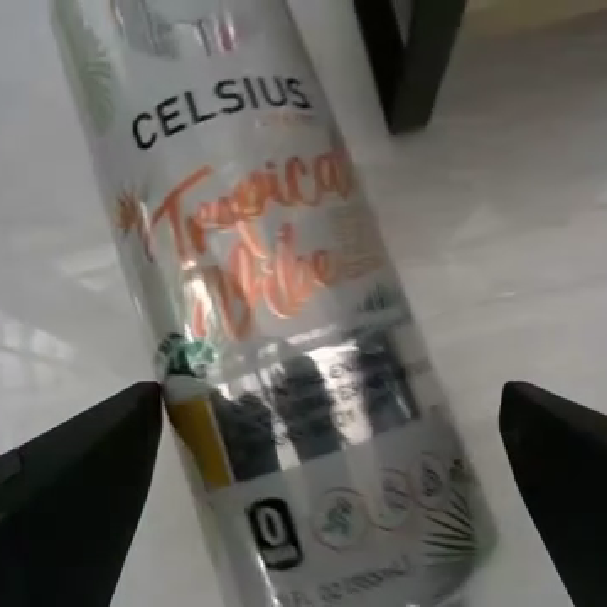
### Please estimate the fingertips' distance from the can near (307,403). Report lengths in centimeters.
1.9cm

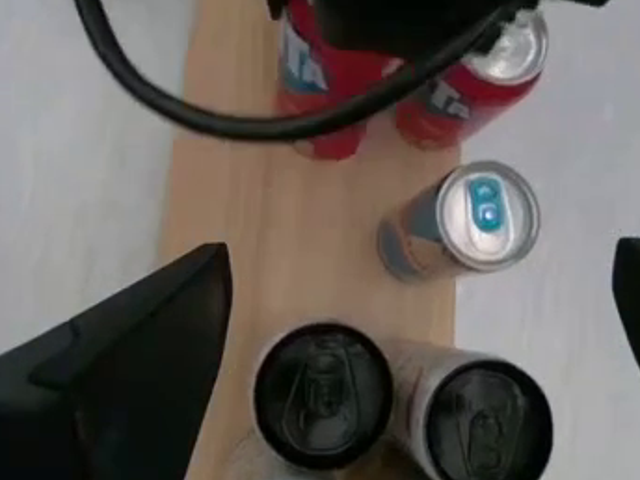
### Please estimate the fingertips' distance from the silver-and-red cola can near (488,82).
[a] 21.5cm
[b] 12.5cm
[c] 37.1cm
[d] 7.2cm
[a] 21.5cm

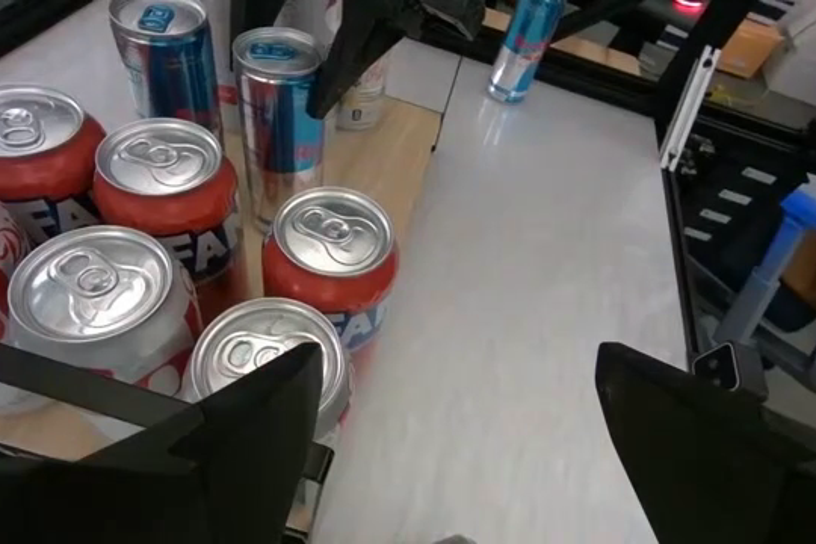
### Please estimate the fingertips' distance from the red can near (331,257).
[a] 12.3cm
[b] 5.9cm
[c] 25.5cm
[a] 12.3cm

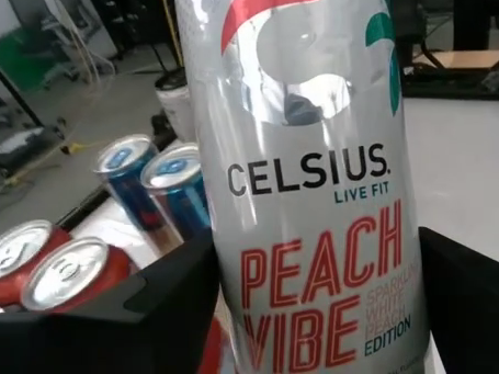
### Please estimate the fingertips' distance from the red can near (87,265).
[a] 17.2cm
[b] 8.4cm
[a] 17.2cm

